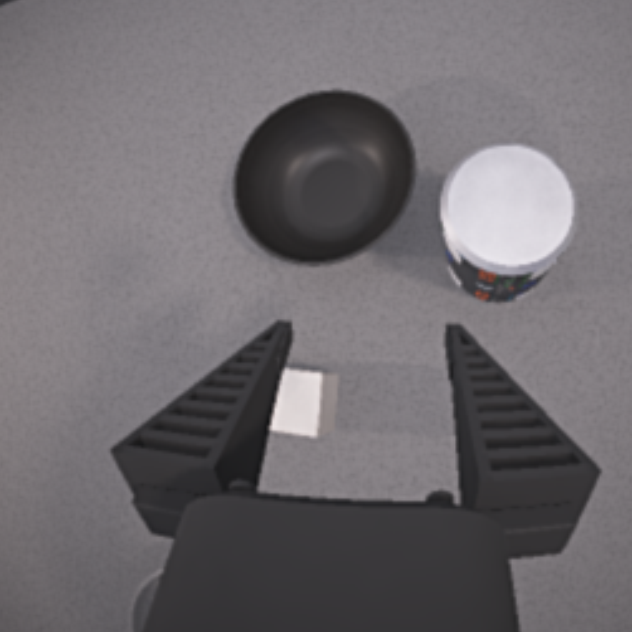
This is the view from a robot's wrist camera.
is the can near (507, 220) nearer to camera compared to pixel (421, 361)

Yes.

how far away is the block near (305, 401) from the camera in this shot
Give it in centimetres.

32 centimetres.

Please determine how far apart the bowl near (323, 177) and the can near (507, 220) are. Give it in centimetres.

18 centimetres.

Quick one: depth of pixel (122, 232) in centimetres?

43 centimetres.

